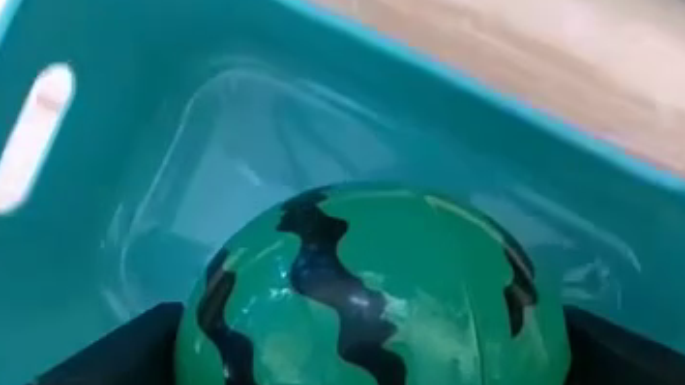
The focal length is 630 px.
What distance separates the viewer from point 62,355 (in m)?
0.142

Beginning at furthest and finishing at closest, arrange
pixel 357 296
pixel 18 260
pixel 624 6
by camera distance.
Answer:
pixel 624 6, pixel 18 260, pixel 357 296

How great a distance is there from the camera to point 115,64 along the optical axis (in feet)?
0.461

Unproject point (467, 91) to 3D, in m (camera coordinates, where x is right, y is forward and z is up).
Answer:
(0.025, 0.127, 0.020)

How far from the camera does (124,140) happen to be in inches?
6.18

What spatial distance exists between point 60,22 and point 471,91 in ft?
0.265

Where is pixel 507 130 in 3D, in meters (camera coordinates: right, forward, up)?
(0.035, 0.136, 0.013)

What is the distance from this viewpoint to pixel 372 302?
0.252ft

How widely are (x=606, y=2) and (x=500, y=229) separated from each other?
3.81 inches

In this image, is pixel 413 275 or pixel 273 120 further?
pixel 273 120

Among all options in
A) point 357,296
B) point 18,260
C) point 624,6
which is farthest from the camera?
point 624,6

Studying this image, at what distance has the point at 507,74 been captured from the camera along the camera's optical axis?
16.4 cm

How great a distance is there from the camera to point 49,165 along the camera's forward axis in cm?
13.8

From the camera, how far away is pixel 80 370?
7.7cm

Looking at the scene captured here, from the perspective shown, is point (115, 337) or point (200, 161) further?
point (200, 161)

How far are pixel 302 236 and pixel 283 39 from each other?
0.079 m

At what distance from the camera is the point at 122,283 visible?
0.166m

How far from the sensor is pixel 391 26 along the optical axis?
167 millimetres

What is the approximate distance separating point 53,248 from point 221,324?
0.280 ft

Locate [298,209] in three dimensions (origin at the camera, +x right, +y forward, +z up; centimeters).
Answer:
(-0.6, 8.9, -0.3)

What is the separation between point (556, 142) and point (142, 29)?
91mm

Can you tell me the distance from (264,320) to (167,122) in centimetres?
10.0

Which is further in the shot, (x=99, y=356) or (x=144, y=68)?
(x=144, y=68)
